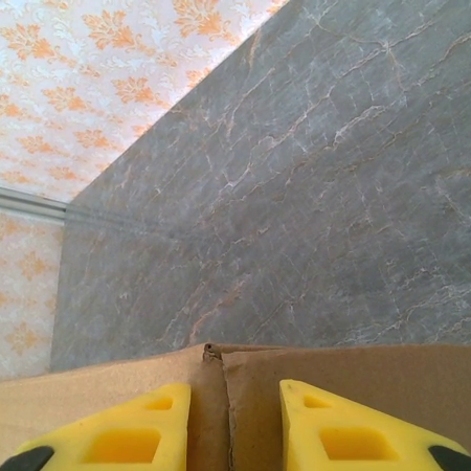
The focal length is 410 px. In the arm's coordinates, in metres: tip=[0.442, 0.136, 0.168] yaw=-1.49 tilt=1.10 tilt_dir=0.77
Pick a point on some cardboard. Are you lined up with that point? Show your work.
Cardboard: pixel (452, 389)
Spot straight below the gripper: (241, 401)
Offset right in the picture ≈ 0.009 m
Offset up in the picture ≈ 0.000 m
Picture right, in the arm's axes = (cos(yaw), sin(yaw)) = (cos(-1.49), sin(-1.49)) = (0.081, -0.997)
Picture up, in the arm's axes = (-sin(yaw), cos(yaw)) = (0.997, 0.081)
Move = offset right * picture right + offset up * picture up = 0.009 * (0.081, -0.997) + 0.000 * (0.997, 0.081) = (0.001, -0.009) m
Goal = tip + move = (0.442, 0.136) + (0.001, -0.009) = (0.443, 0.127) m
Distance to move = sqrt(0.001^2 + (-0.009)^2) = 0.009 m
Lined up (within 0.02 m)? 0.009 < 0.02, so yes
